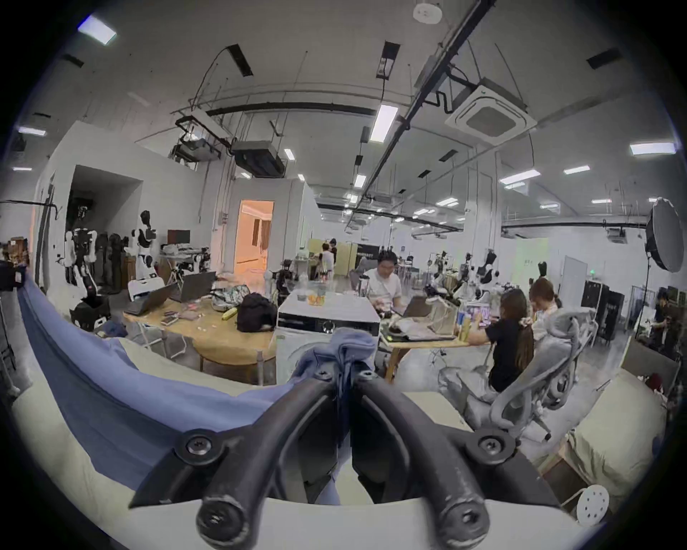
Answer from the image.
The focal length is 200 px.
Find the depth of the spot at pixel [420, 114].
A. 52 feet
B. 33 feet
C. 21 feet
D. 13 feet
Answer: D. 13 feet
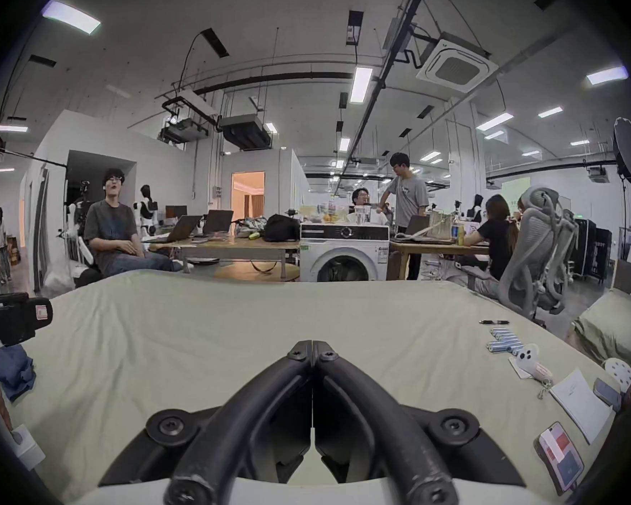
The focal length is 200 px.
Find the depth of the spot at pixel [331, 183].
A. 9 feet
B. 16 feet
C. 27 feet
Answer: C. 27 feet
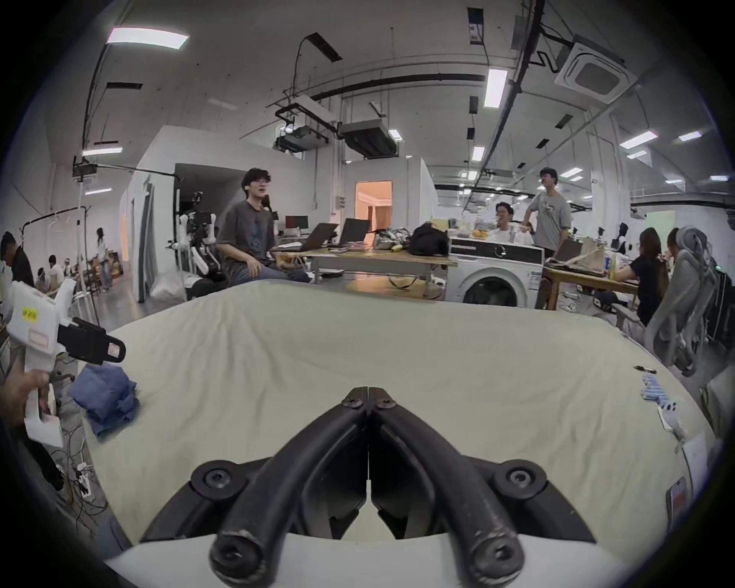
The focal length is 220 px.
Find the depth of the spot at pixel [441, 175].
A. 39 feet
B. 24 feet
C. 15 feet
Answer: B. 24 feet
